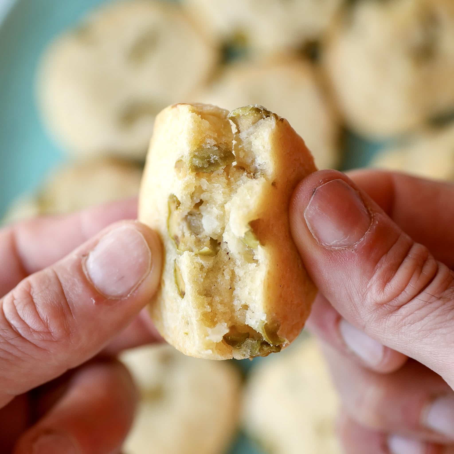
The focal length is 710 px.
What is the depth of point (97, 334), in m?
0.150
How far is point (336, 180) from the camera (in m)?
0.138
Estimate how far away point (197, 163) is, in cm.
13.8
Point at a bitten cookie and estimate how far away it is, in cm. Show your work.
Position in the image: (226, 229)
Edges: (213, 106), (239, 358)
Size in pixels = sqrt((239 - 213)^2 + (358 - 106)^2) = 253 px
Actual size ≈ 5.0 cm
Distance from the camera = focal length * actual size / size in pixels = 710 * 5.0 / 253 = 14.0 cm
